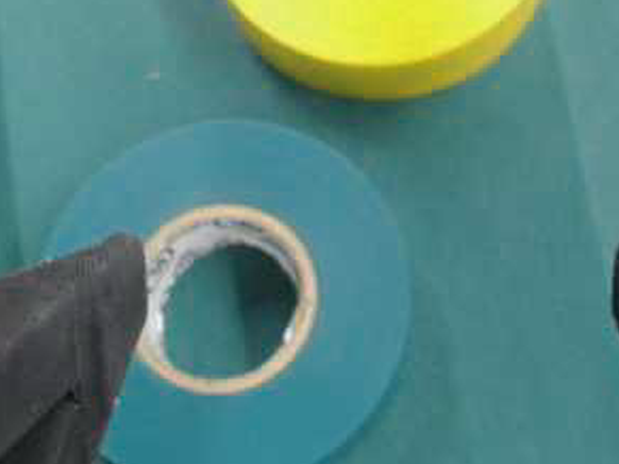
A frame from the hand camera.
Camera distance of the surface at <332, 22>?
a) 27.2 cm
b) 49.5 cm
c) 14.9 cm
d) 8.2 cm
a) 27.2 cm
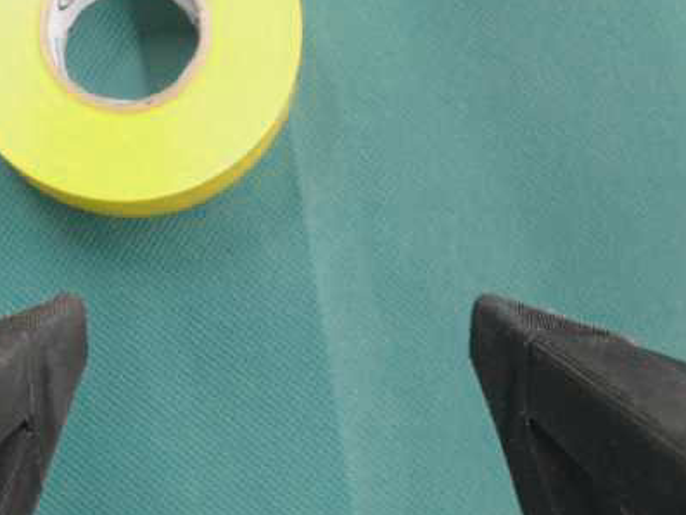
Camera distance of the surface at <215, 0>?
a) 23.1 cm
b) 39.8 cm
a) 23.1 cm
